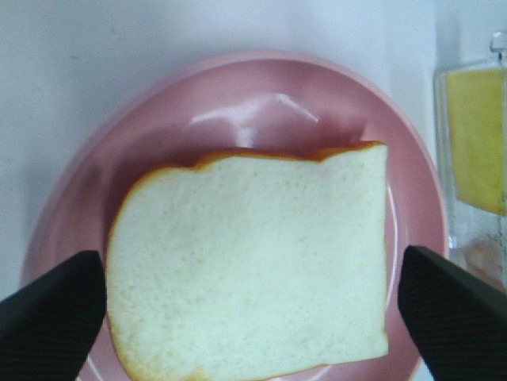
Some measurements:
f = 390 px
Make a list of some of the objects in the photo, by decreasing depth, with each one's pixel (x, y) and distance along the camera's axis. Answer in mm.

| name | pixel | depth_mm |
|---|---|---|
| clear plastic container | [470, 107] | 223 |
| yellow sponge | [474, 97] | 219 |
| pink plate | [280, 101] | 185 |
| white bread slice | [237, 265] | 164 |

